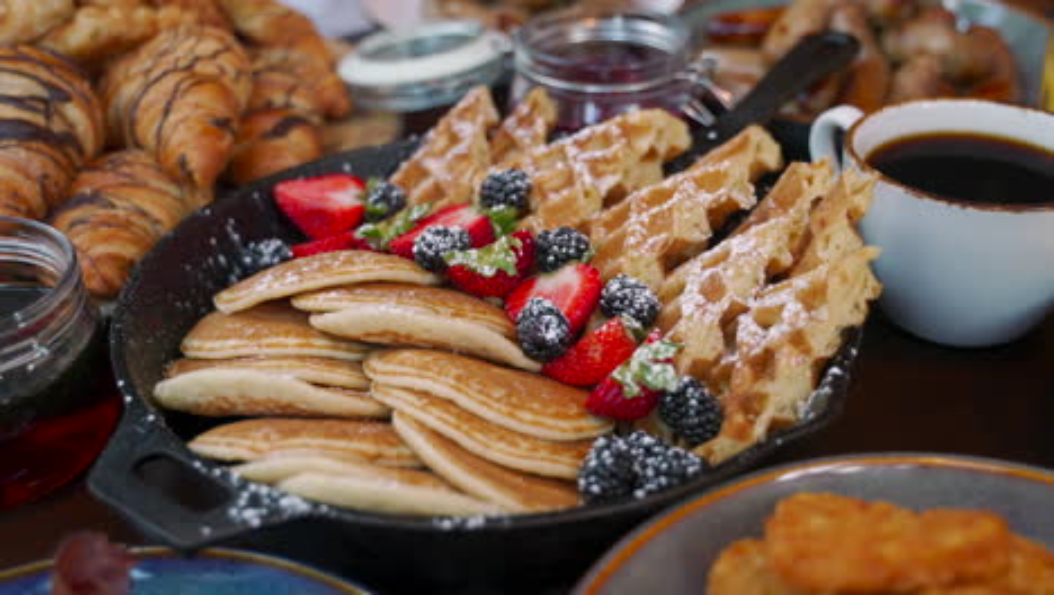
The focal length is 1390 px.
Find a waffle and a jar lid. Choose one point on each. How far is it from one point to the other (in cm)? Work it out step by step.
Waffle: at (737, 271), depth: about 53.2 cm
Jar lid: at (424, 64), depth: about 77.8 cm
Offset across the image: about 18.3 cm
Depth offset = 77.8 - 53.2 = 24.6 cm
Straight-line distance = sqrt(offset across the image^2 + depth offset^2) = sqrt(18.3^2 + 24.6^2) = 30.7 cm
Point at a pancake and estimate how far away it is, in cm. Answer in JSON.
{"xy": [492, 393], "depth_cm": 49.4}
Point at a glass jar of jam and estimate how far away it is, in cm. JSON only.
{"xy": [609, 66], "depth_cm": 71.4}
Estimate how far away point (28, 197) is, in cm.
60.3
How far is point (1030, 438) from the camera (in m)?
0.545
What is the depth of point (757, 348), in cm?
50.6
